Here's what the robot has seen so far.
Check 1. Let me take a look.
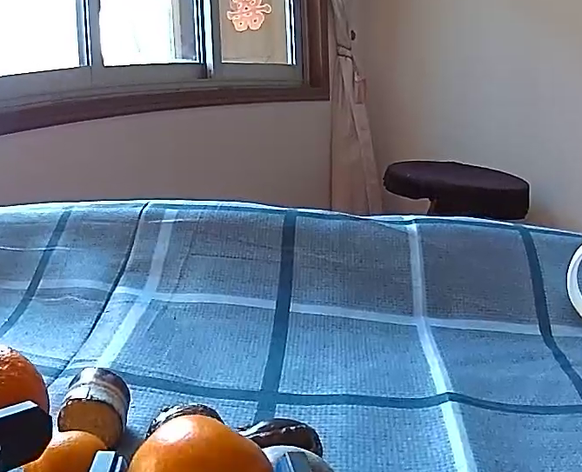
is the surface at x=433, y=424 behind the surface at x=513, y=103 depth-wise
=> no
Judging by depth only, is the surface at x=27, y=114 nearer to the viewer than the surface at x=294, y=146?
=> yes
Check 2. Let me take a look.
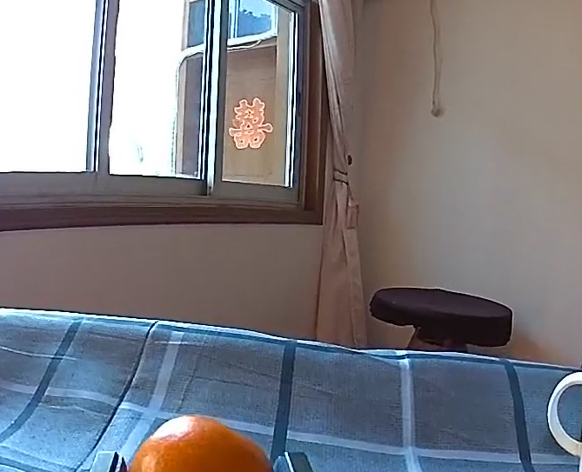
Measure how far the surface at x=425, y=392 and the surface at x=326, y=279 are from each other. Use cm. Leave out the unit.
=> 209.7
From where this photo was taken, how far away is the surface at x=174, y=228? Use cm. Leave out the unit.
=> 175.6
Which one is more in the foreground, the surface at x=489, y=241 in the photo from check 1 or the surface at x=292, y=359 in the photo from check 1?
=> surface at x=292, y=359 in the photo from check 1
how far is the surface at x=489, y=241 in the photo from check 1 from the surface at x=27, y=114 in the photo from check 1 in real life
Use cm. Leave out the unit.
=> 121.1
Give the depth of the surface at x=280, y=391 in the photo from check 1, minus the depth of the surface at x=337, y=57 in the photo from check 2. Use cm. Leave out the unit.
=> -206.1
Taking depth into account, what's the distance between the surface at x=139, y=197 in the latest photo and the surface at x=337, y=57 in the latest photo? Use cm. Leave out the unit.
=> 120.6
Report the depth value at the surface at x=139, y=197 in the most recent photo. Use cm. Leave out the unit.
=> 167.6
